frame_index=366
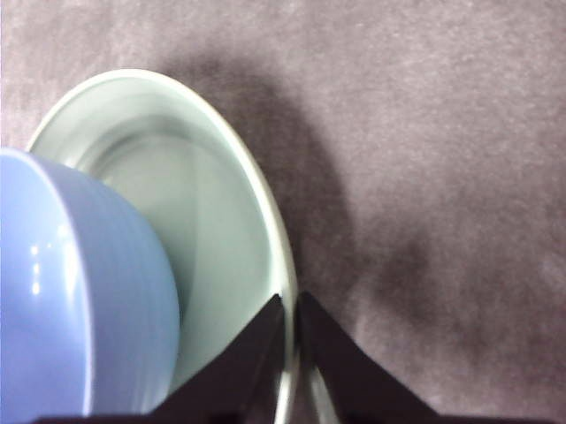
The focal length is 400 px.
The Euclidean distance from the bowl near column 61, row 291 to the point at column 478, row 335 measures 191 millimeters.
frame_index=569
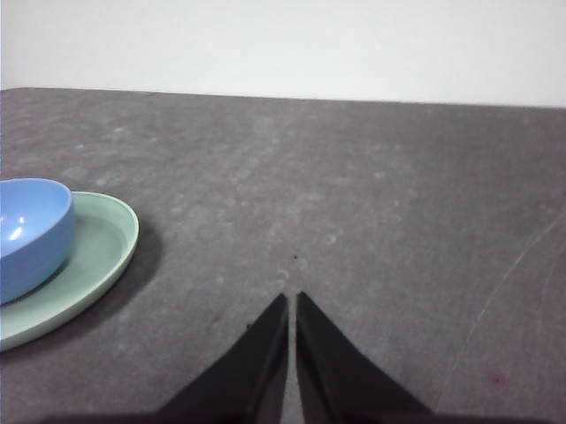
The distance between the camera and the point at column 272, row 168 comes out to 497 millimeters.
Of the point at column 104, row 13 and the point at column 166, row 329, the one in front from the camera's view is the point at column 166, row 329.
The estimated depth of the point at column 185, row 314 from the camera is 292 millimeters.
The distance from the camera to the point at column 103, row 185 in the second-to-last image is 149 millimeters.
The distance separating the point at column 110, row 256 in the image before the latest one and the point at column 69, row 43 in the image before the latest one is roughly 213 millimeters.
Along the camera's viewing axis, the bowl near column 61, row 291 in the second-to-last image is 202 millimeters out.
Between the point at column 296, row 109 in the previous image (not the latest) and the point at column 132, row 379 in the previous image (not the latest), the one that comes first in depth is the point at column 132, row 379 in the previous image (not the latest).
